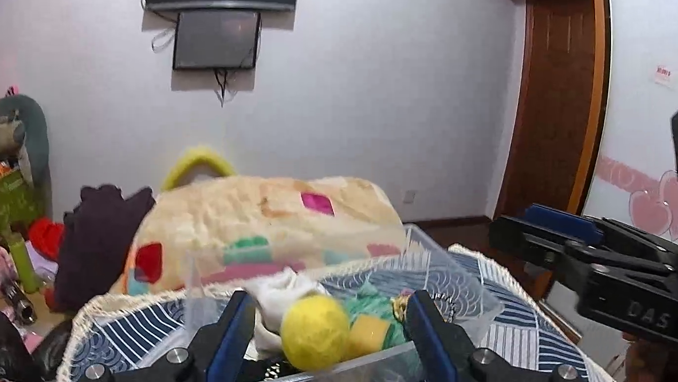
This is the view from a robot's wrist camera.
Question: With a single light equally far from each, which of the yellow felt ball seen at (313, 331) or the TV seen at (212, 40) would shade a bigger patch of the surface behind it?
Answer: the TV

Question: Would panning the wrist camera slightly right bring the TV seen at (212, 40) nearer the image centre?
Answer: no

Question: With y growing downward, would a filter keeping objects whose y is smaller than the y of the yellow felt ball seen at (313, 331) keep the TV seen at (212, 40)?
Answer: yes

